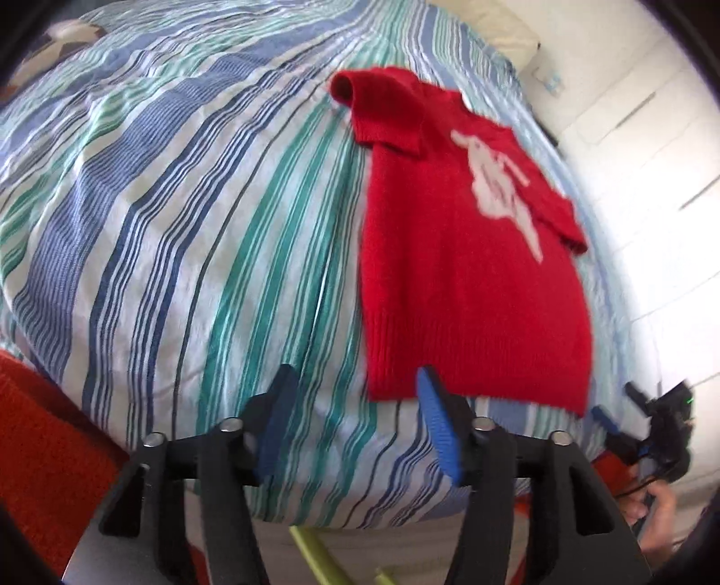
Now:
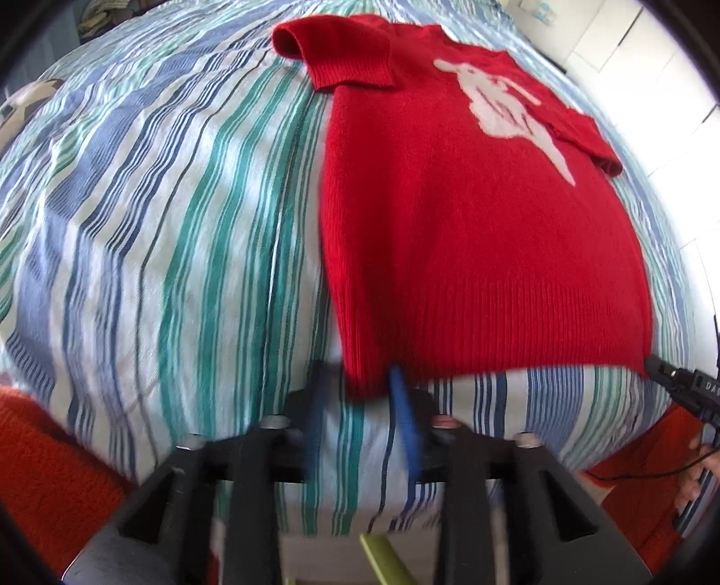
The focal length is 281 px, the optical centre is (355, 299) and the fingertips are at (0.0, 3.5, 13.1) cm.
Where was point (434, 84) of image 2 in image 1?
[449, 157]
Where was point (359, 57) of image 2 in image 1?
[398, 121]
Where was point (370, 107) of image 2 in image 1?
[401, 172]
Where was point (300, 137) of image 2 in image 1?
[347, 188]
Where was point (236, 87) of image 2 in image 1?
[291, 116]
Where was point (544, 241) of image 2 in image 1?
[513, 308]
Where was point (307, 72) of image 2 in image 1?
[350, 120]
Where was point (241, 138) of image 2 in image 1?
[300, 174]
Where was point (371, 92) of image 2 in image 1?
[403, 158]
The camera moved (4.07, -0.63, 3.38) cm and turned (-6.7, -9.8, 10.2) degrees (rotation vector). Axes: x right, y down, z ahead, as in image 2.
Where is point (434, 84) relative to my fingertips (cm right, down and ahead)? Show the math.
In image 1: (449, 157)
Lens distortion: too large to triangulate
Depth ≈ 19.0 cm
Right of the camera ≈ 7.2 cm
Down from the camera ≈ -19.3 cm
Offset = (right, down, depth) - fingertips = (7.2, -19.3, 19.0) - (0.0, 3.5, 13.1) = (7.2, -22.8, 5.9) cm
Would the fingertips close on that exact spot? no
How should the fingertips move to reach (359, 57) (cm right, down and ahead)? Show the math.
In image 1: (398, 121)
Lens distortion: large, but it has little effect on this depth
Corrected for the turn = (398, 121) rotated by (6.7, 9.8, -10.2) degrees = (415, 54)
Parallax in x = 415 - 359 = 56 px
Pixels from centre = 415 - 355 = 60 px
Depth = (focal length × move right - pixels from centre × move ahead) / parallax = (281 × 4.07 - 60 × 3.38) / 56 = (1143.67 - 202.8) / 56 = 940.87 / 56 = 16.8 cm
Right of the camera ≈ 0.3 cm
Down from the camera ≈ -20.0 cm
Offset = (right, down, depth) - fingertips = (0.3, -20.0, 16.8) - (0.0, 3.5, 13.1) = (0.3, -23.5, 3.7) cm
Would the fingertips close on that exact spot? no
